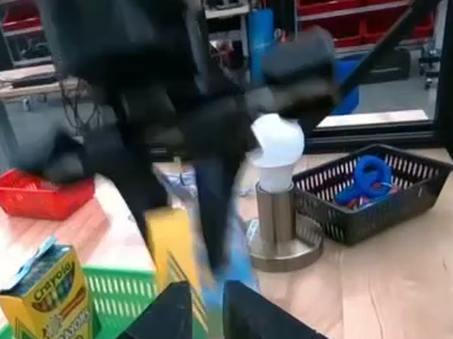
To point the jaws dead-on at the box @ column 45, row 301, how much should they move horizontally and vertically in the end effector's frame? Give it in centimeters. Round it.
Left by 11 cm and down by 12 cm.
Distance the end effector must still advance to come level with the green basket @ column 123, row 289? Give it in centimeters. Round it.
26 cm.
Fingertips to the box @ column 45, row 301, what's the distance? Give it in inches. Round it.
10 in.
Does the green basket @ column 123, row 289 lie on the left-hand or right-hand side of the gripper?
Left.
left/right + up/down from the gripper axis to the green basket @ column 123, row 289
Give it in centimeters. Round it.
Left by 5 cm and down by 14 cm.
